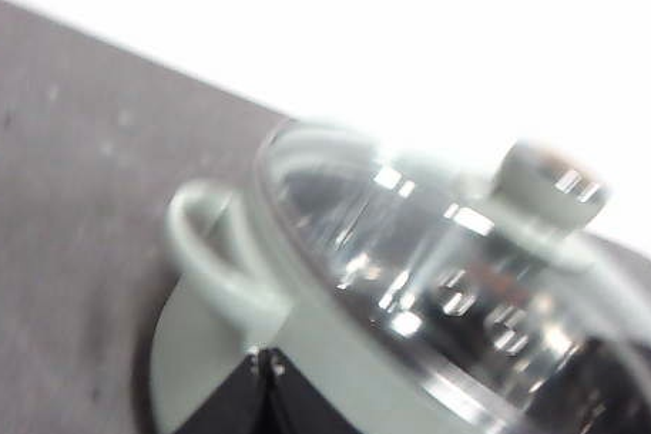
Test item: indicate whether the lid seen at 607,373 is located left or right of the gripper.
Right
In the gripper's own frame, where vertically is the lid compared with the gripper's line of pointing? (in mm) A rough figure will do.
Down: 108 mm
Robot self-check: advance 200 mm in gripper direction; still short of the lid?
No
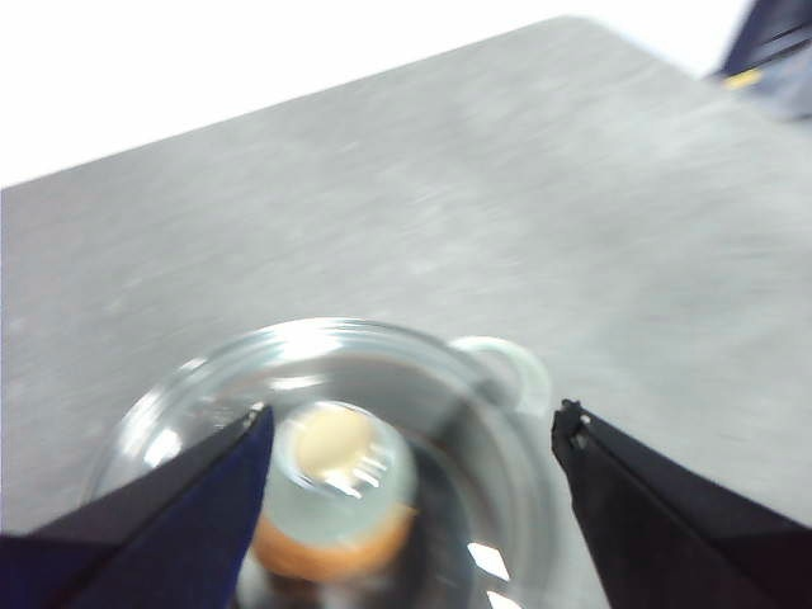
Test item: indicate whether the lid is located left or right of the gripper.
Right
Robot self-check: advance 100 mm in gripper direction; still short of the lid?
Yes
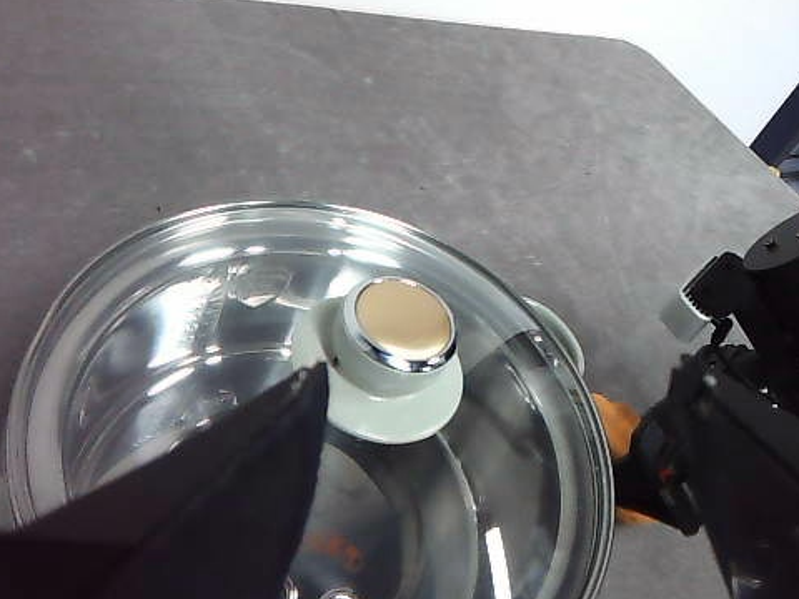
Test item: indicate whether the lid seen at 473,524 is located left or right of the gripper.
Left
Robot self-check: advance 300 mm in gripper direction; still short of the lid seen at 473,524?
No
